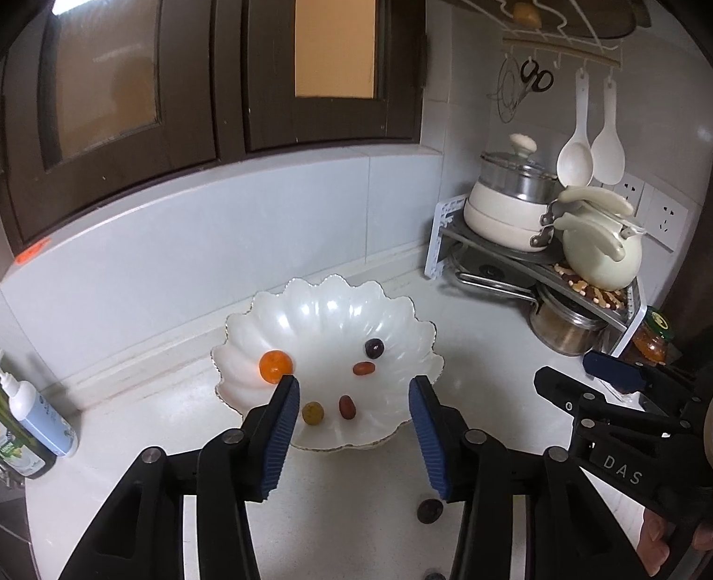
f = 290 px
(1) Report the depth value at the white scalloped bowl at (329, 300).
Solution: 453 mm
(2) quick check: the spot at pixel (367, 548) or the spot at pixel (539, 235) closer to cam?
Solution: the spot at pixel (367, 548)
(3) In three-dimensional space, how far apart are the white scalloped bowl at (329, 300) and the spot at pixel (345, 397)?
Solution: 168 mm
